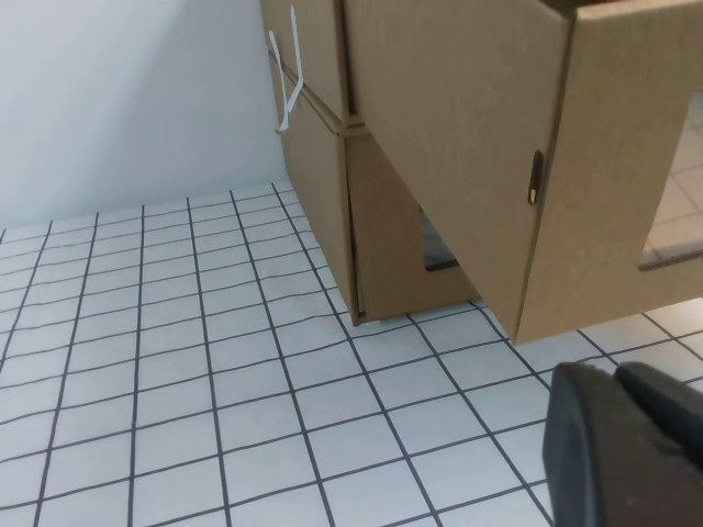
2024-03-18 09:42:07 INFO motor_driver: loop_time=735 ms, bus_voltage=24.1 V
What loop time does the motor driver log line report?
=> The log line reports a loop time of 735 ms.
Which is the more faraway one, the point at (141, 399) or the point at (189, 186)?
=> the point at (189, 186)
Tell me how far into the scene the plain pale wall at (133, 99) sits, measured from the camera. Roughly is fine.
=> approx. 634 millimetres
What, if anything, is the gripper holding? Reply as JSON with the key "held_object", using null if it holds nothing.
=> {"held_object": null}
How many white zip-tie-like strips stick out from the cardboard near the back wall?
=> There are two white strips sticking out.
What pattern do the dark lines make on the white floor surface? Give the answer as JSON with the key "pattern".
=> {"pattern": "grid"}
